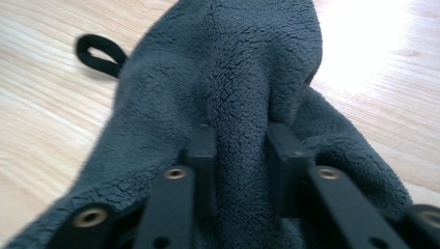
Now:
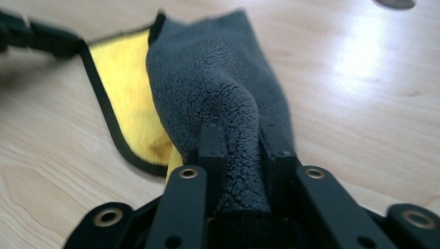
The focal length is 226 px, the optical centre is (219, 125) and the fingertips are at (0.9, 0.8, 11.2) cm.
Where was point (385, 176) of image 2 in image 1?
[437, 170]
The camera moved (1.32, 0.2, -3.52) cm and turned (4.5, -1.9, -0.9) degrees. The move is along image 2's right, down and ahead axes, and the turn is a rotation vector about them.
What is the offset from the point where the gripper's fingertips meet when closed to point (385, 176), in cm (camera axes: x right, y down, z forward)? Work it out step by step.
Same point in image 1: (437, 170)
Lens distortion: small
Without the rotation = (437, 170) rotated by (-4.5, 1.9, 0.9) degrees = (456, 194)
Parallax in x = 456 - 385 = 71 px
Pixels from centre = 456 - 219 = 237 px
Depth = (focal length * move right - pixels from centre * move ahead) / parallax = (226 * 1.32 - 237 * (-3.52)) / 71 = (298.32 - (-834.24)) / 71 = 1132.56 / 71 = 16.0 cm
Right of the camera: about 12.0 cm
Down from the camera: about 3.7 cm
From the fingertips = (right, down, depth) - fingertips = (12.0, 3.7, 16.0) - (0.9, 0.8, 11.2) = (11.1, 2.9, 4.8) cm
Would closing now pinch that exact spot? no
